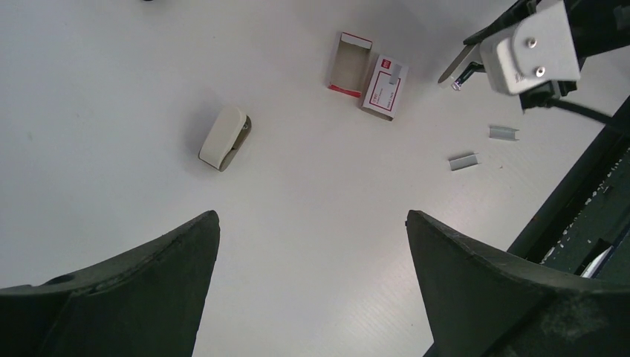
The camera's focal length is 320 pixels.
Q1. how much distance between gripper fingers and the beige stapler
A1. about 186 mm

